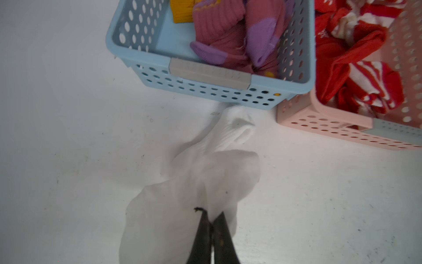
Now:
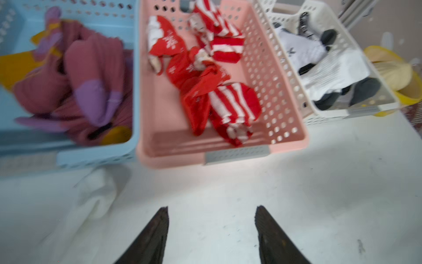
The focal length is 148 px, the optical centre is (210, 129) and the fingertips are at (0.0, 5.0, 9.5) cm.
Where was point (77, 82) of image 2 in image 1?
[256, 18]
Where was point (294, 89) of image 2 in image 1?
out of view
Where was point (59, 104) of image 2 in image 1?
[217, 38]
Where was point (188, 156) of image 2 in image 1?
[358, 116]
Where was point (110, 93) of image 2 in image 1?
[272, 37]
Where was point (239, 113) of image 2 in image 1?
[385, 95]
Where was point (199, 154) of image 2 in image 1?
[366, 118]
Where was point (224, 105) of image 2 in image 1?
[369, 81]
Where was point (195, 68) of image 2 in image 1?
[329, 34]
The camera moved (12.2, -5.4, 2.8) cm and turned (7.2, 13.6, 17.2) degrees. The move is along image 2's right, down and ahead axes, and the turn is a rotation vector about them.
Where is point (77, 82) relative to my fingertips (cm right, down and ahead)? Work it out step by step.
In image 1: (256, 18)
Lens distortion: small
Corrected for the turn = (256, 18) rotated by (-7.2, -13.6, -17.2) degrees = (189, 44)
Disparity in x = 189 - 77 = 112 px
Pixels from centre = 189 - 210 = -21 px
Depth = (focal length * move right - pixels from centre * move ahead) / disparity = (148 * 12.2 - (-21) * 2.8) / 112 = (1805.6 - (-58.8)) / 112 = 1864.4 / 112 = 16.6 cm
Right of the camera ≈ -14.8 cm
Down from the camera ≈ -4.9 cm
Offset = (right, down, depth) - fingertips = (-14.8, -4.9, 16.6) - (0.0, 5.0, 9.5) = (-14.8, -9.9, 7.1) cm
Between the fingers? no
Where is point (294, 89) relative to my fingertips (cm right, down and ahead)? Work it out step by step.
In image 1: out of view, so can't triangulate
Depth by eye ≈ 24.5 cm
Right of the camera ≈ 14.0 cm
Down from the camera ≈ -6.1 cm
Offset = (right, down, depth) - fingertips = (14.0, -6.1, 24.5) - (0.0, 5.0, 9.5) = (14.0, -11.1, 15.0) cm
Between the fingers? no
